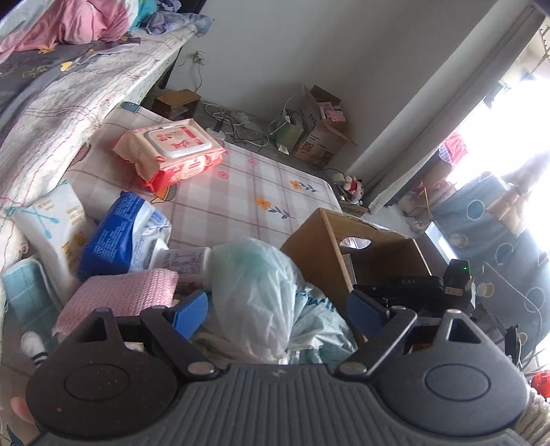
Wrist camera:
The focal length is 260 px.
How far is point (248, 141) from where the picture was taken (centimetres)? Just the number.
156.4
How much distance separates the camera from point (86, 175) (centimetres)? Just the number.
29.4
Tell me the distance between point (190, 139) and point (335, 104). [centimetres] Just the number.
177.6
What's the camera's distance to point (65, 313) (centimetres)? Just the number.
14.5
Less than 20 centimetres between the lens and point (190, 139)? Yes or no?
No.
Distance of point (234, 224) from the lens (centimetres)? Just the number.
41.3
